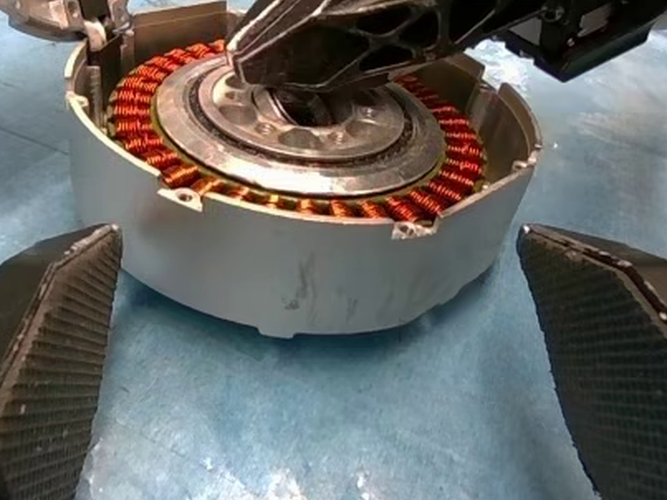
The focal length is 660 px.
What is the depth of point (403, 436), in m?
0.106
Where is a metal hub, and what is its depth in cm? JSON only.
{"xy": [374, 141], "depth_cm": 12.6}
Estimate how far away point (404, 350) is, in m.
0.122
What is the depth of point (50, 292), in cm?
7.6
